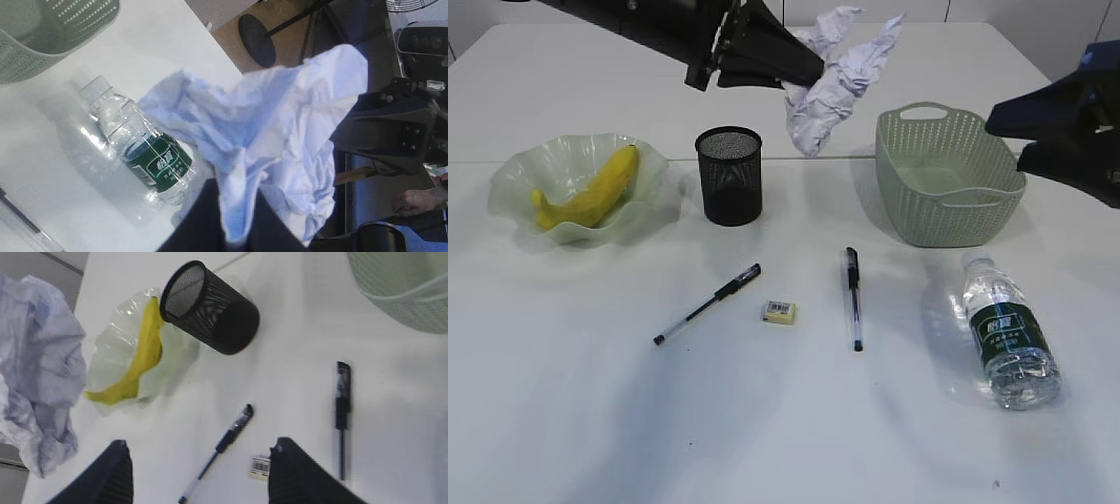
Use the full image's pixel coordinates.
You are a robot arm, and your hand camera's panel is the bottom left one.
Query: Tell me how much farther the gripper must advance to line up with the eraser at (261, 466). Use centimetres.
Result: 22.5 centimetres.
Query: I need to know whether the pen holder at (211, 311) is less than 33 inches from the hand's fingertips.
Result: Yes.
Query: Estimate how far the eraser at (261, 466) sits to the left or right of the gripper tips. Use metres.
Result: 0.071 metres right.
